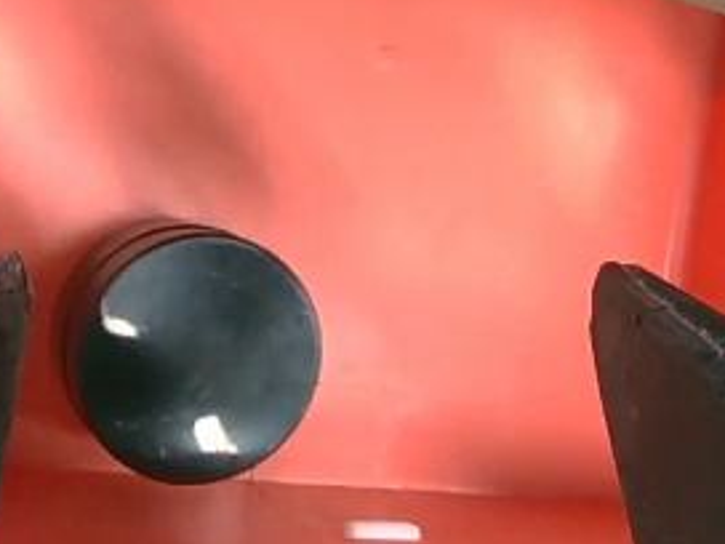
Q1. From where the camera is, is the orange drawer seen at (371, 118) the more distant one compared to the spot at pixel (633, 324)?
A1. Yep

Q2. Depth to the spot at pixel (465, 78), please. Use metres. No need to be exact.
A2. Approx. 0.24 m

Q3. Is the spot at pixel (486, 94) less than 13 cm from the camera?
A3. Nope

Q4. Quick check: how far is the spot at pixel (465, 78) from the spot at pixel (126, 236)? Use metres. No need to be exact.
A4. Approx. 0.09 m

